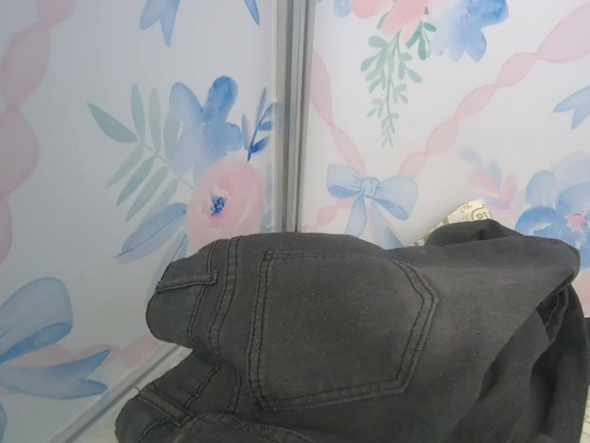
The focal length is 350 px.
Input: Give a pixel on the dark grey garment, and its distance along the optical axis in inches.
Output: (342, 323), 9.2 inches
Input: Work out which of the spot at pixel (244, 297) and the spot at pixel (451, 304) is closer to the camera.
Output: the spot at pixel (451, 304)
Input: How far is the spot at pixel (568, 207) located from the spot at pixel (154, 250)?
Output: 18.7 inches
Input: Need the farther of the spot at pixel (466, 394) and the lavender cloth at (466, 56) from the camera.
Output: can't see any lavender cloth
